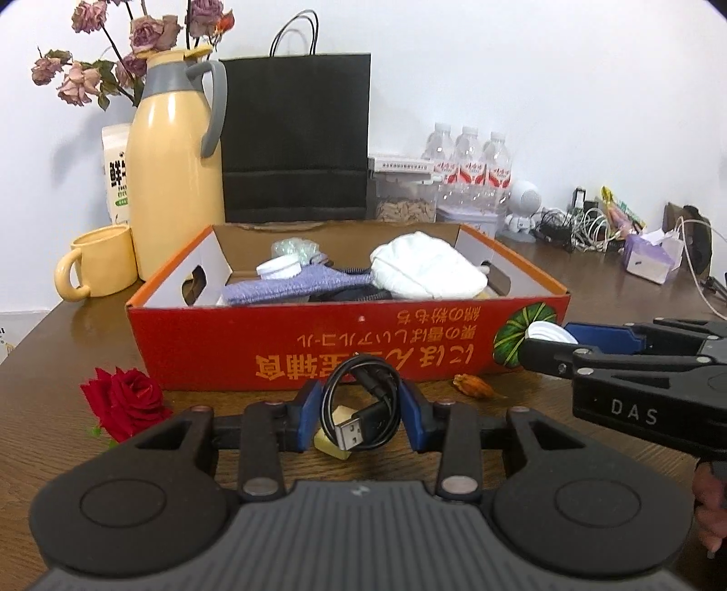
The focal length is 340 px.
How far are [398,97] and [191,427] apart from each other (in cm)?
66.9

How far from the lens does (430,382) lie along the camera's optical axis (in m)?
0.244

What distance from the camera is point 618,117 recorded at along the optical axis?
0.632 meters

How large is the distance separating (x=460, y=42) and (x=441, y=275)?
60.0 cm

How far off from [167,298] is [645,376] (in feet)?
0.997

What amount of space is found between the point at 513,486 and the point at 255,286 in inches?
8.83

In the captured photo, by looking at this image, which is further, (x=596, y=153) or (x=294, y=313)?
(x=596, y=153)

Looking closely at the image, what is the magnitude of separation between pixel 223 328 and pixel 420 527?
7.09 inches

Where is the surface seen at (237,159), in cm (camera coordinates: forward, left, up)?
(48.3, 19.8, 23.0)

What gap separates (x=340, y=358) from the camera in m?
0.222

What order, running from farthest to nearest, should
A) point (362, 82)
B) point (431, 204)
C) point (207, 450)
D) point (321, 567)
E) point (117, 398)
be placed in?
point (431, 204)
point (362, 82)
point (117, 398)
point (207, 450)
point (321, 567)

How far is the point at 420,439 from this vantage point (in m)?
0.099

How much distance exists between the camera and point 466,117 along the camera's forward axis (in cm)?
60.6

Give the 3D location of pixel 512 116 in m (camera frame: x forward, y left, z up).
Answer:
(0.615, -0.332, 0.413)

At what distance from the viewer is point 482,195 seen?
63.0 cm

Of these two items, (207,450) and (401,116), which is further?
(401,116)

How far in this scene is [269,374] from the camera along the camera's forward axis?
0.221m

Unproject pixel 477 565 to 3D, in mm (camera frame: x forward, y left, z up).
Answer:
(38, -18, -40)

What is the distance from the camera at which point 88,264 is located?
329mm

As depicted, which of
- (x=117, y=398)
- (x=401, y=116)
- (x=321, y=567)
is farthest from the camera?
(x=401, y=116)

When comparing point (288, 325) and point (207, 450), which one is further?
point (288, 325)

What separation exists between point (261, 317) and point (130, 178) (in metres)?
0.319

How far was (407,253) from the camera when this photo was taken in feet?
0.991
